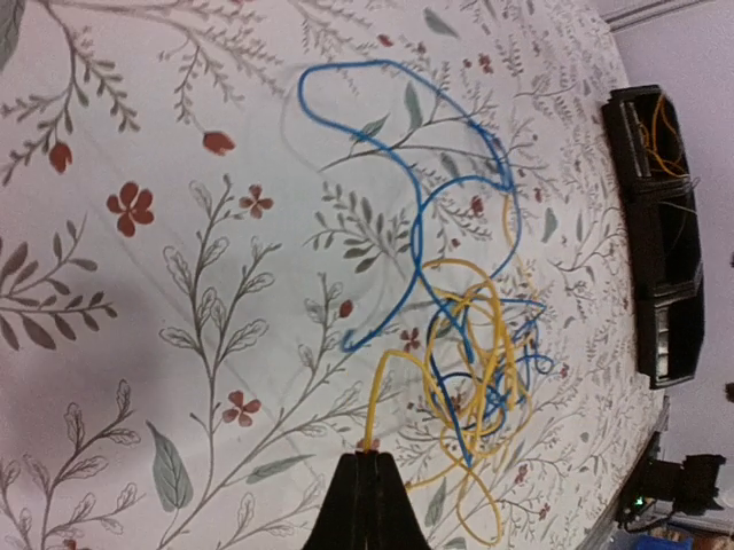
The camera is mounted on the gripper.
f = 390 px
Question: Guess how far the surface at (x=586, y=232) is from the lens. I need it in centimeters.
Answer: ~31.0 centimetres.

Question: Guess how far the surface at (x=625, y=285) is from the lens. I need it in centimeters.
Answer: ~37.8 centimetres.

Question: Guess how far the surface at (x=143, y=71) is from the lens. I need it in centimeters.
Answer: ~11.3 centimetres.

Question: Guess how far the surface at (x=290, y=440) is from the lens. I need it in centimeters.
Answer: ~14.0 centimetres.

